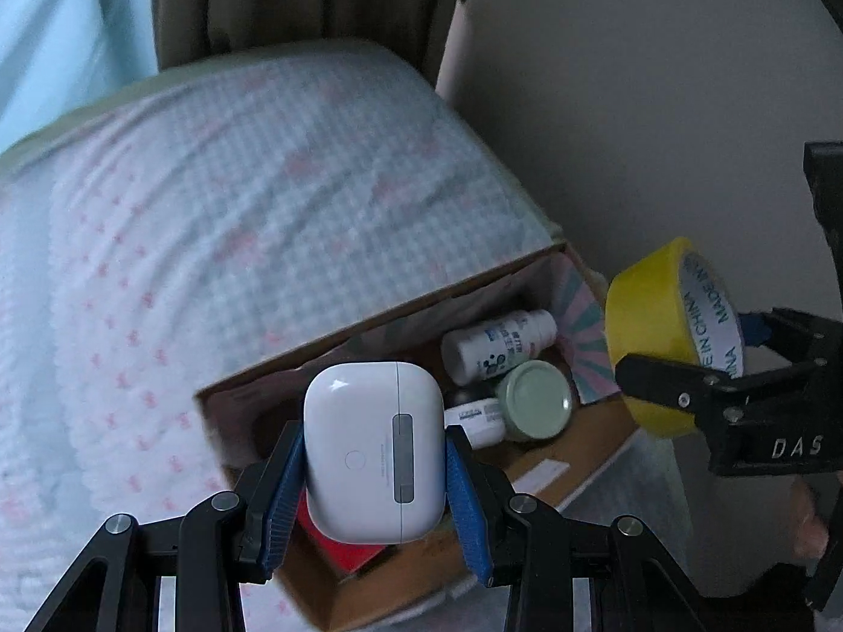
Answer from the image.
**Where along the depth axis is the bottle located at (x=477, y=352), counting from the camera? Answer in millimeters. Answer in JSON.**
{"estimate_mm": 287}

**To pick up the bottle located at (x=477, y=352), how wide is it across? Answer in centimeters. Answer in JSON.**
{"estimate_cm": 4.4}

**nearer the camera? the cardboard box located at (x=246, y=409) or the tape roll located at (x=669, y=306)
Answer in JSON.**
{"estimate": "tape roll"}

